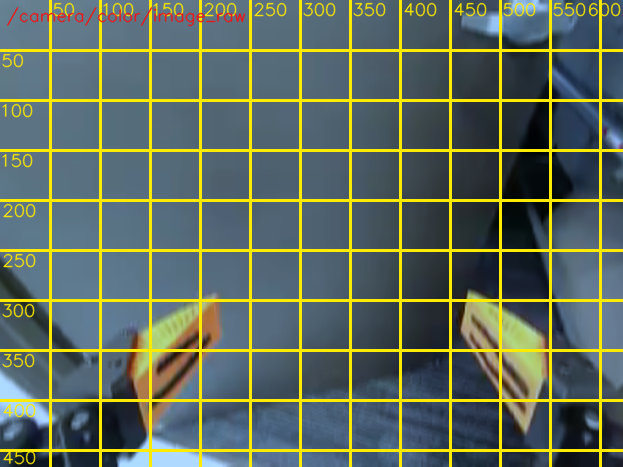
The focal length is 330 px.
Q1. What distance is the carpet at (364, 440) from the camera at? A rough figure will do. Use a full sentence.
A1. The depth of the carpet at (364, 440) is 920 mm.

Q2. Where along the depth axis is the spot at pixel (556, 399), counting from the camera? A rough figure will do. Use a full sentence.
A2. The camera is separated from the spot at pixel (556, 399) by 105 mm.

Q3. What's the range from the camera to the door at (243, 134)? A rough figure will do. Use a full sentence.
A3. Seen from the camera, the door at (243, 134) lies at a depth of 472 mm.

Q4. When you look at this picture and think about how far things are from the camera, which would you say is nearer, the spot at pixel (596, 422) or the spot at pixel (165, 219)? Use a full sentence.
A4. When the spot at pixel (596, 422) and the spot at pixel (165, 219) are compared by distance to the camera, the closer is the spot at pixel (596, 422).

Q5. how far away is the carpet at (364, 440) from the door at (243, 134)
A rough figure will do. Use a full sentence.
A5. The direct distance between the door at (243, 134) and the carpet at (364, 440) works out to 894 mm.

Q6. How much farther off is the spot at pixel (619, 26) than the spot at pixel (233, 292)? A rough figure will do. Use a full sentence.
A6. The spot at pixel (619, 26) is more remote from the camera than the spot at pixel (233, 292) by 273 mm.

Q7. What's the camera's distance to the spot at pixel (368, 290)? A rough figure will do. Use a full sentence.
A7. The spot at pixel (368, 290) sits 742 mm from the camera.

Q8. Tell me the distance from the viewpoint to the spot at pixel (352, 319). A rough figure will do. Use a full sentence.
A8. From the lens, the spot at pixel (352, 319) is about 797 mm away.

